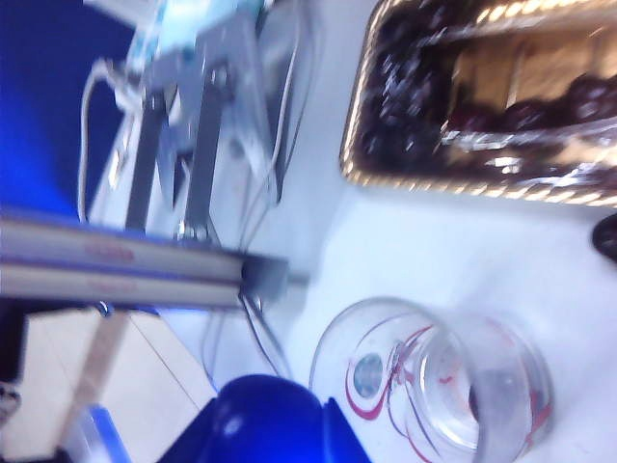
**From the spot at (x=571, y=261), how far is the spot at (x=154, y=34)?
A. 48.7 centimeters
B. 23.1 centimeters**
A.

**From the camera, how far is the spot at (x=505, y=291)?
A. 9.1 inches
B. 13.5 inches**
A.

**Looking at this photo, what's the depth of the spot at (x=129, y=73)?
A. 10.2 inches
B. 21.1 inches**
B.

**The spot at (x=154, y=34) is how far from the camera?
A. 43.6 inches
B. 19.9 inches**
B.

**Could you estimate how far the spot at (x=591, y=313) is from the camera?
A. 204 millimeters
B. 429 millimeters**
A.

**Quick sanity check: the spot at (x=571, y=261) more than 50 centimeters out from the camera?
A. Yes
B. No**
B.

